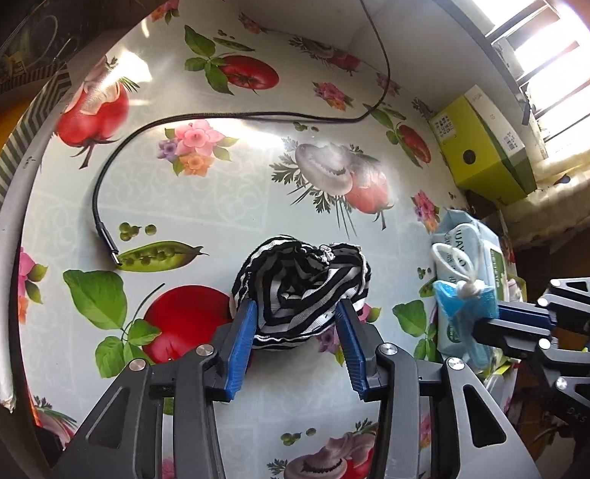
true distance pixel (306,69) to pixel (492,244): 30 centimeters
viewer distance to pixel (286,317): 12 centimeters
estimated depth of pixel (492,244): 18 centimeters
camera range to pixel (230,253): 14 centimeters
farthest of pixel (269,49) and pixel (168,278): pixel (269,49)
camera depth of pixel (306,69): 24 centimeters
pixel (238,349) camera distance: 8 centimeters
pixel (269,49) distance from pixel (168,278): 29 centimeters
